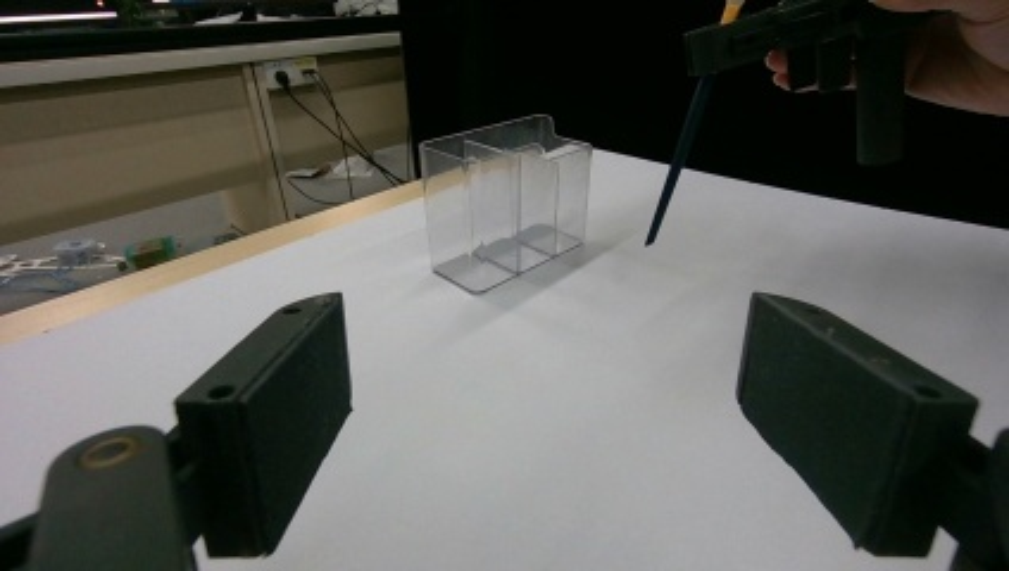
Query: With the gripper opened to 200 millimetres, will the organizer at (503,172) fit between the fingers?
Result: Yes
